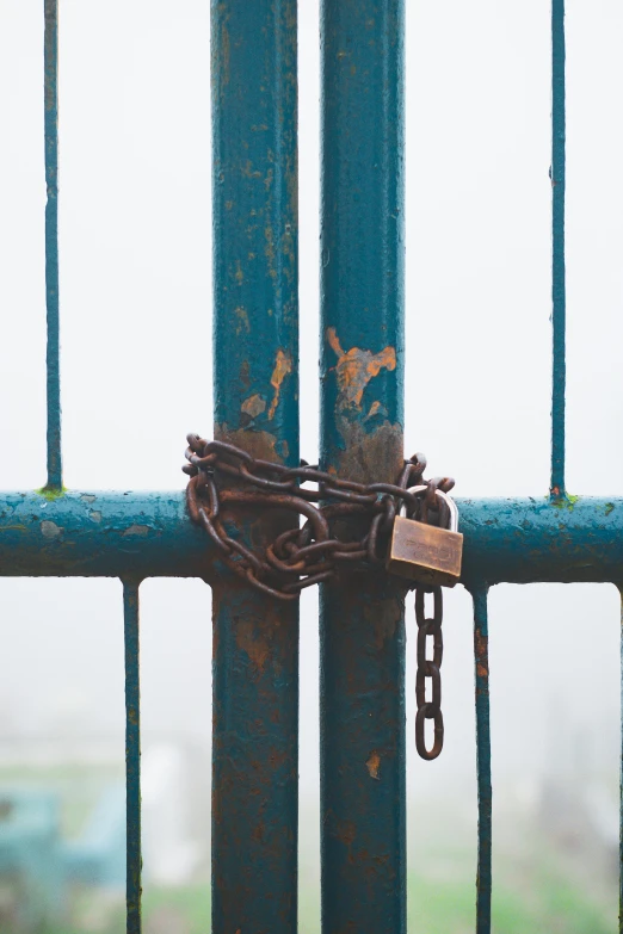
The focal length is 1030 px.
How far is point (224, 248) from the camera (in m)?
0.620
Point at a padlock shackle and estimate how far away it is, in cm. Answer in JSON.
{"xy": [443, 498], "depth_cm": 59.2}
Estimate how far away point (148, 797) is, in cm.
67.0
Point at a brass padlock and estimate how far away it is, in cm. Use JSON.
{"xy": [426, 548], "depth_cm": 57.5}
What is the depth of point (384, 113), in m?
0.618
